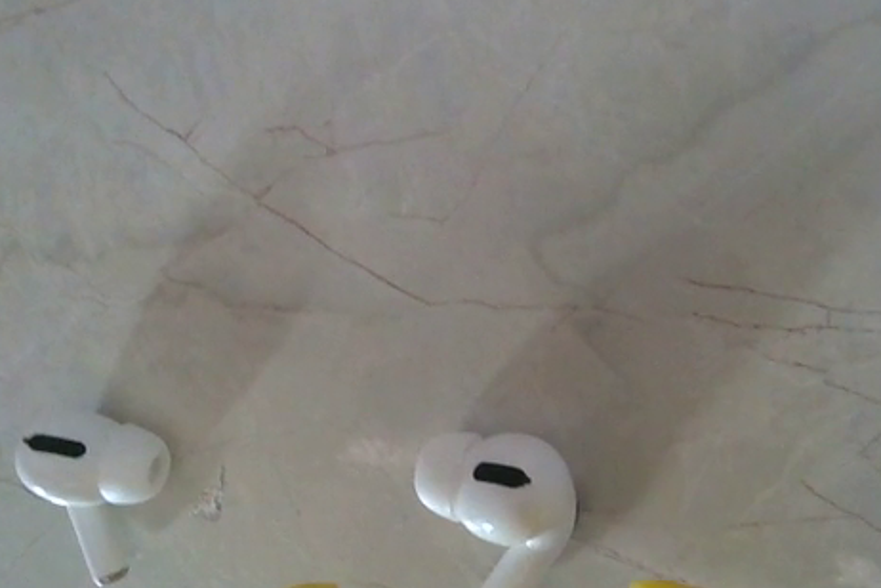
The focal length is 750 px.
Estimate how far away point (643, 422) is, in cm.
10.4
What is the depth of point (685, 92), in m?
0.092
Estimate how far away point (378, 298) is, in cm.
11.0
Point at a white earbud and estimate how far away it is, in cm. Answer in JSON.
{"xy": [506, 487], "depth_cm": 10.4}
